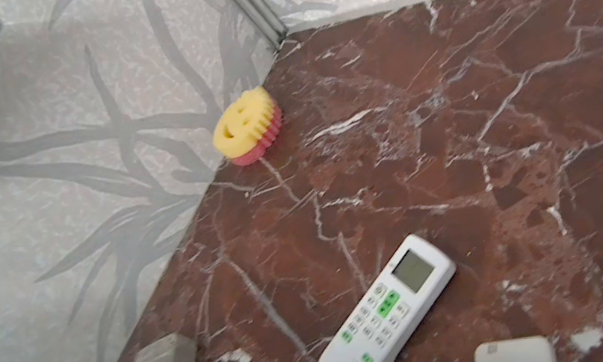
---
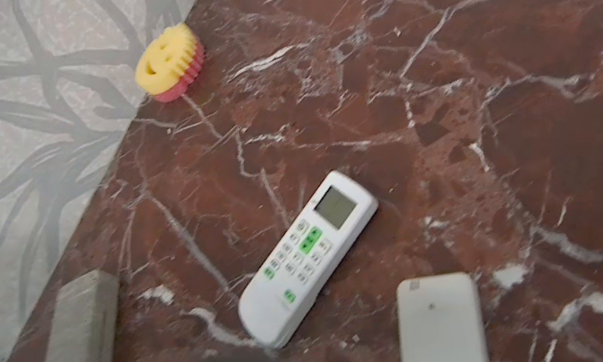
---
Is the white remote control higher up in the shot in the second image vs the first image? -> Yes
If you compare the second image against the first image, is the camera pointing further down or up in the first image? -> Up
